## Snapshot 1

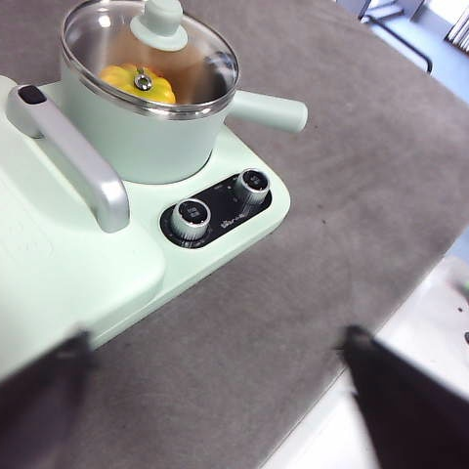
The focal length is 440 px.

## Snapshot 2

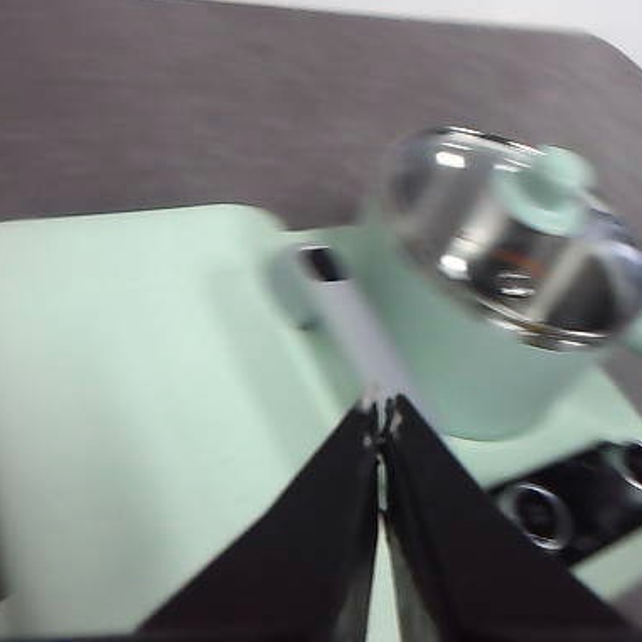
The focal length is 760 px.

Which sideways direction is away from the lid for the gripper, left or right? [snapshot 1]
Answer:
right
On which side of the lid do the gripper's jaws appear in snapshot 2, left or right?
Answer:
left
